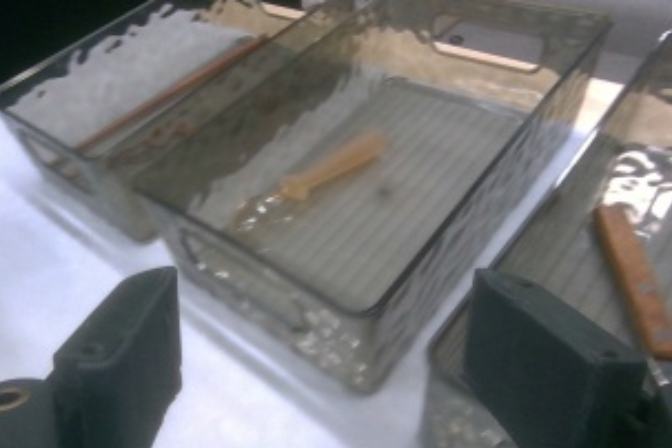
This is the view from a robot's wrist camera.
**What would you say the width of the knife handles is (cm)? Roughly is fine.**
2 cm

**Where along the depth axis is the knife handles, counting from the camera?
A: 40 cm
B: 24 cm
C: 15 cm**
B

